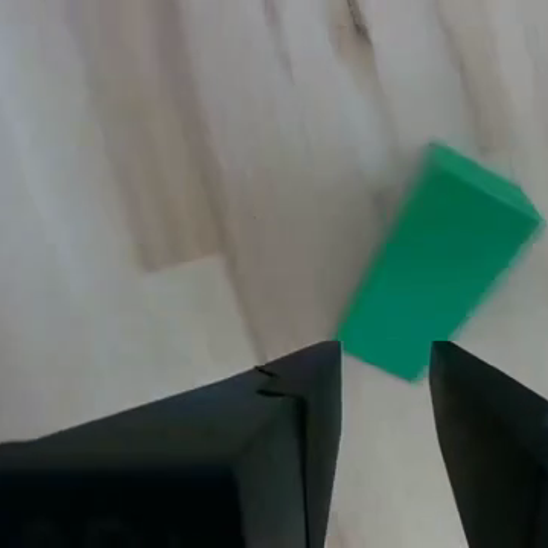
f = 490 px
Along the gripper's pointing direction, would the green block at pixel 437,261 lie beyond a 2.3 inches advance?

No.

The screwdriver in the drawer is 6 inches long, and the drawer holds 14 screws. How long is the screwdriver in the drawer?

The screwdriver in the drawer is 6 inches long.

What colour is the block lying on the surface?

The block is green.

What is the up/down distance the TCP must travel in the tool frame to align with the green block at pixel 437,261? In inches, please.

up 0.6

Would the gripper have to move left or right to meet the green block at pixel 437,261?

right

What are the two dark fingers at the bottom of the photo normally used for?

They are normally used for gripping and picking up objects.

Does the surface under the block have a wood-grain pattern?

Yes, it does.

